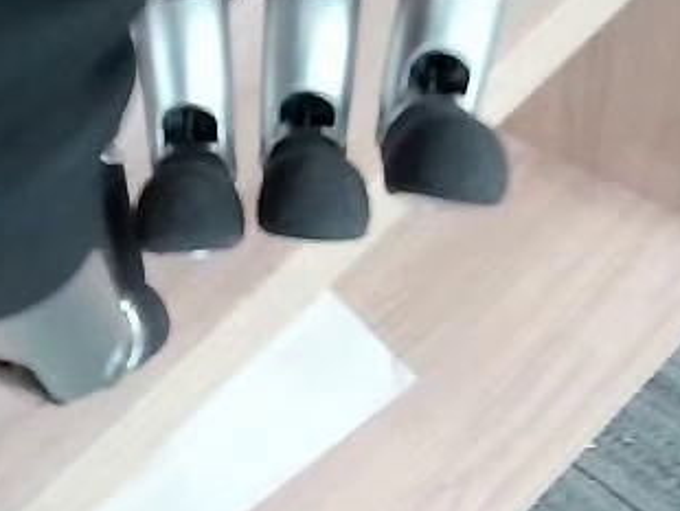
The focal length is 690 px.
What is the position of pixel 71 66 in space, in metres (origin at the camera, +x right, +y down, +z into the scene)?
(-0.023, -0.017, 0.059)

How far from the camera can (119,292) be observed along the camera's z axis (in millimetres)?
97

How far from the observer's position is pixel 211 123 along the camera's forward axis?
12.9cm

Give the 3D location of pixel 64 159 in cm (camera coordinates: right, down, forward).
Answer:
(-2.6, -1.0, 6.4)

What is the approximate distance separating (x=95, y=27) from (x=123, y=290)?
50 mm

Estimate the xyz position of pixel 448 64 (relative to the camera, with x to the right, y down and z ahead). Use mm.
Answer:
(18, -33, 134)

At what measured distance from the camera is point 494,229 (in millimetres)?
555

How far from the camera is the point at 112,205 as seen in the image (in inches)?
3.99

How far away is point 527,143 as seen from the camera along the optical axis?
1.950 ft

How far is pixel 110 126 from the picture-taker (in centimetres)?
6.9

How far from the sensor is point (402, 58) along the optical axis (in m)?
0.136

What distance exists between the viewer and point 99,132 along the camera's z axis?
6.8 centimetres

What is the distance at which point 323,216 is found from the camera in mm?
126
